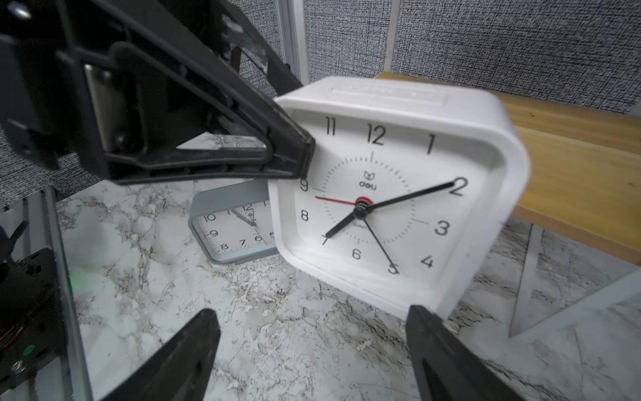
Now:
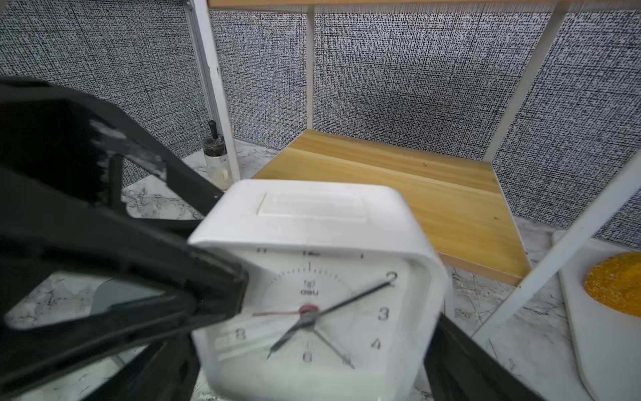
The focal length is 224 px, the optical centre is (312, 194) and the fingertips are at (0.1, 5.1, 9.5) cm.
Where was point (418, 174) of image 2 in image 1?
[519, 125]
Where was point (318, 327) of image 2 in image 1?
[370, 223]
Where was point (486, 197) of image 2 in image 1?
[622, 159]
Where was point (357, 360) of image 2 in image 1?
[404, 273]
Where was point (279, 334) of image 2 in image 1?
[335, 222]
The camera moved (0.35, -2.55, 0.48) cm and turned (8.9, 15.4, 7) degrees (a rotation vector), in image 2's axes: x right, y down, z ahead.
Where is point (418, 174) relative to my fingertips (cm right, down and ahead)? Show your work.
Match in image 1: (519, 125)
Lens distortion: small, but non-square pixels can throw off triangulation
Depth by eye ≈ 30.2 cm
Right of the camera ≈ 14.3 cm
Down from the camera ≈ -2.5 cm
Offset = (right, down, depth) - fingertips = (14.3, -2.5, 30.2) - (0.1, 5.1, 9.5) = (14.2, -7.6, 20.7) cm
Would closing now pinch that exact spot? no
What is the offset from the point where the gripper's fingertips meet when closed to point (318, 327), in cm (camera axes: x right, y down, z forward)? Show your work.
Match in image 1: (370, 223)
Lens distortion: small, but non-square pixels can throw off triangulation
Depth by eye ≈ 8.3 cm
Right of the camera ≈ 0.2 cm
Down from the camera ≈ 4.6 cm
Offset = (right, down, depth) - fingertips = (0.2, 4.6, 8.3) - (0.1, 5.1, 9.5) = (0.1, -0.5, -1.2) cm
Would closing now pinch that exact spot? yes
